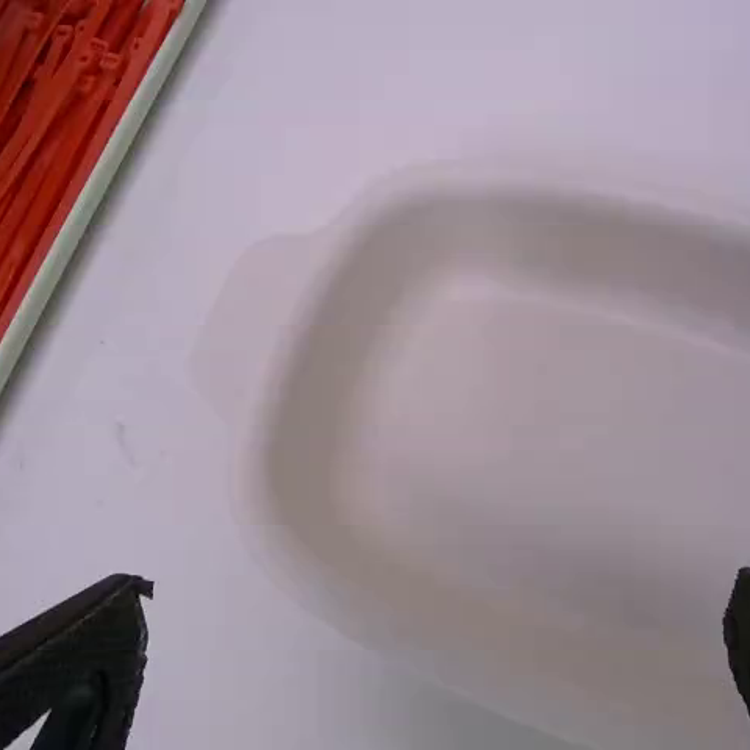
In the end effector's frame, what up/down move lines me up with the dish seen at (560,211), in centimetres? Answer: 3.7 centimetres up
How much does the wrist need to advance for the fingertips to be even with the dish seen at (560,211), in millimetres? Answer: 125 millimetres
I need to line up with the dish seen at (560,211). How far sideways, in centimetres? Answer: 3.7 centimetres to the right
